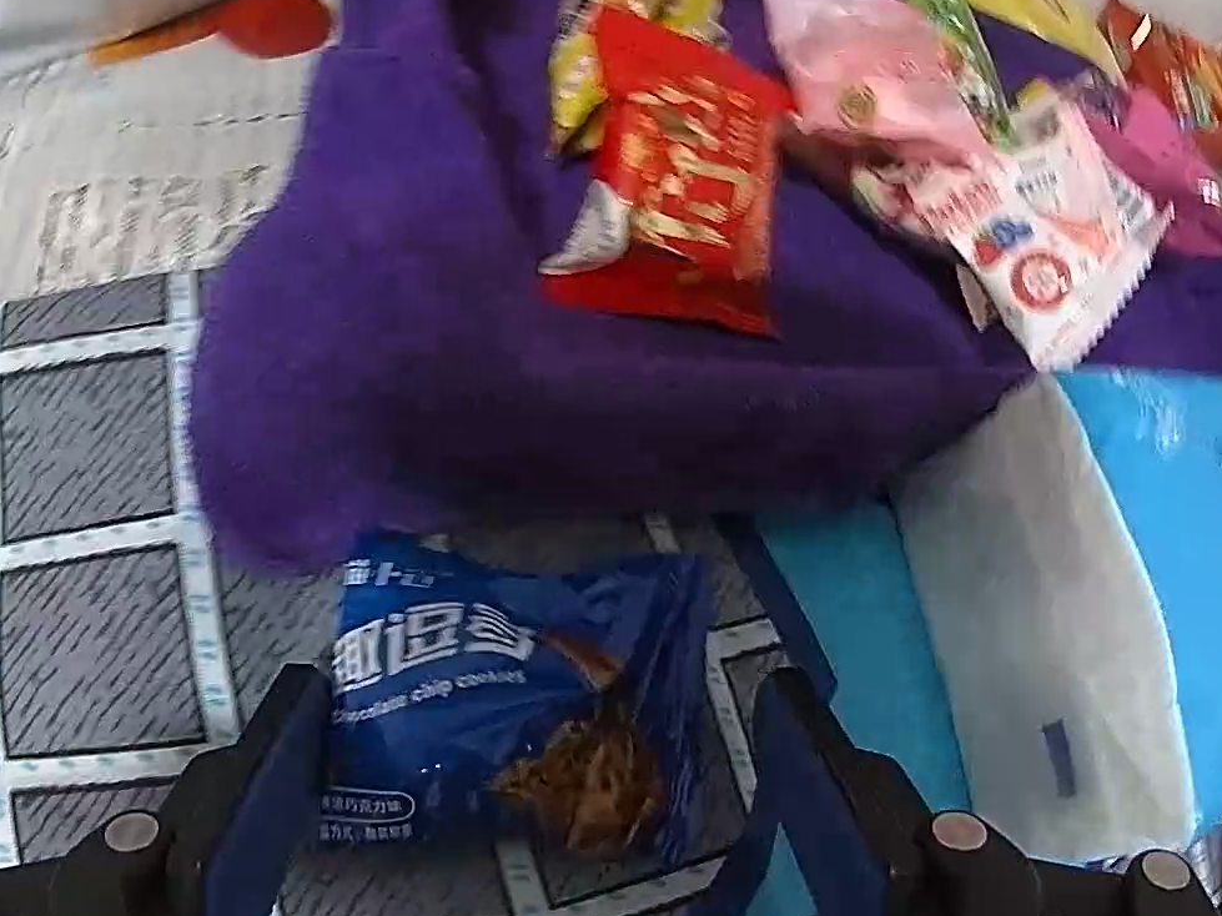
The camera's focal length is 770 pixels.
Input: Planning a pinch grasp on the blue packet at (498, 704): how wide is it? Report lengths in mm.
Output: I'd say 41 millimetres.
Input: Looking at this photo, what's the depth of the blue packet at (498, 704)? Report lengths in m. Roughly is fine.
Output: It's roughly 0.11 metres from the lens.
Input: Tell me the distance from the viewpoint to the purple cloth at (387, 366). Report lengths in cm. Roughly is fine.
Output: Approximately 11 centimetres.
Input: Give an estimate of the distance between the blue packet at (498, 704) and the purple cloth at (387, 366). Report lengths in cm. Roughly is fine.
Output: About 5 centimetres apart.
